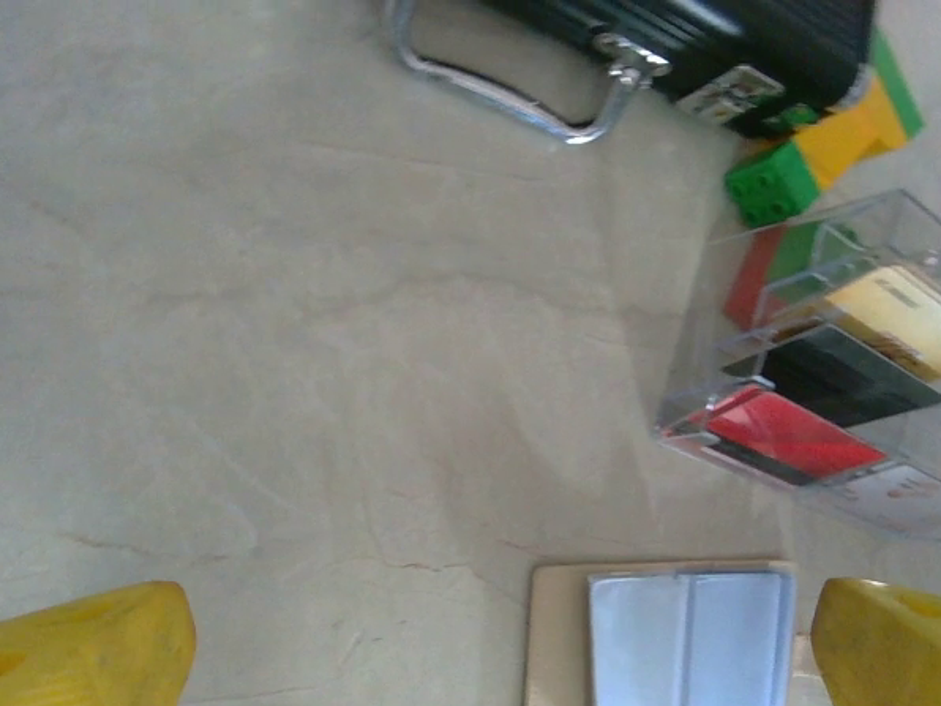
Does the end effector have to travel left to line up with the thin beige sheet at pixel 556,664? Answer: no
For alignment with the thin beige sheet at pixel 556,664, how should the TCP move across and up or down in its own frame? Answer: right by 3 cm, down by 16 cm
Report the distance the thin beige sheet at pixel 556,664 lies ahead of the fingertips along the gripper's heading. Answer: 12 cm
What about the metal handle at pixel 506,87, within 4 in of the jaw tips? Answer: no
